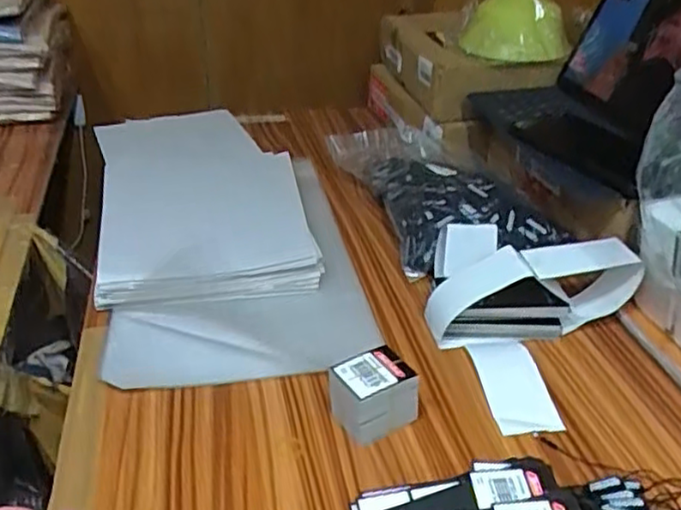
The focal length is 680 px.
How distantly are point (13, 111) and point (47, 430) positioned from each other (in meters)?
0.587

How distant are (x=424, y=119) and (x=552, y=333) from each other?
0.372m

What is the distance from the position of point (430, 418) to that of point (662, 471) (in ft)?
0.522

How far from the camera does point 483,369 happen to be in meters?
0.568

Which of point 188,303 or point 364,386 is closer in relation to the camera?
point 364,386

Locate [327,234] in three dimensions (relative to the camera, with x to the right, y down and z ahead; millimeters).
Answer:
(-15, -22, 734)

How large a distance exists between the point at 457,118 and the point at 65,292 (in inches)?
20.59

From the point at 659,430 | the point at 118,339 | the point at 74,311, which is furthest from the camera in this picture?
the point at 74,311

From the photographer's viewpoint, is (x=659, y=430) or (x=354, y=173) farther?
(x=354, y=173)

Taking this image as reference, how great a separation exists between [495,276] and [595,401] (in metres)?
0.123

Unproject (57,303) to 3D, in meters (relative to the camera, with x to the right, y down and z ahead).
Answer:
(-0.340, 0.058, 0.800)

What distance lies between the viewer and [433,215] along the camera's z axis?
0.680m

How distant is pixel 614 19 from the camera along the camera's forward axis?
780 mm

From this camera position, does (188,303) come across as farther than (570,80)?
No

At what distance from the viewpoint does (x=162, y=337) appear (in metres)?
0.582

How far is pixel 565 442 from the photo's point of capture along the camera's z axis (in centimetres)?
50.0

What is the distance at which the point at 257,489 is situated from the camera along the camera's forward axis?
460 mm

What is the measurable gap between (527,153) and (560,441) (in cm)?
34.3

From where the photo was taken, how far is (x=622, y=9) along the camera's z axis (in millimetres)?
768

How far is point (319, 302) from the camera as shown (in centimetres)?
63.2

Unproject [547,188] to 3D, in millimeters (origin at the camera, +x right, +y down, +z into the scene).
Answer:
(220, -71, 728)

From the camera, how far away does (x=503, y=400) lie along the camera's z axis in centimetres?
53.1

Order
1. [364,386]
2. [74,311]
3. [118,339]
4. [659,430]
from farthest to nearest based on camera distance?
[74,311]
[118,339]
[659,430]
[364,386]
